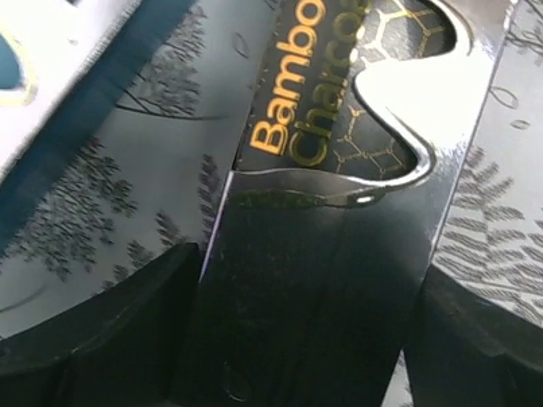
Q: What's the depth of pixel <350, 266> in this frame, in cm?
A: The depth is 10.8 cm.
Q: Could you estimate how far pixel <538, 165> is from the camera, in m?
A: 0.146 m, roughly.
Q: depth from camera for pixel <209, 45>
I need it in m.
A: I'd estimate 0.144 m.
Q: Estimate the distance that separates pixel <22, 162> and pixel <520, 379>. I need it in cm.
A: The distance is about 10.2 cm.
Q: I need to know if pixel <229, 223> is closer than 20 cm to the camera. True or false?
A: true
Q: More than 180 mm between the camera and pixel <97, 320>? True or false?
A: false
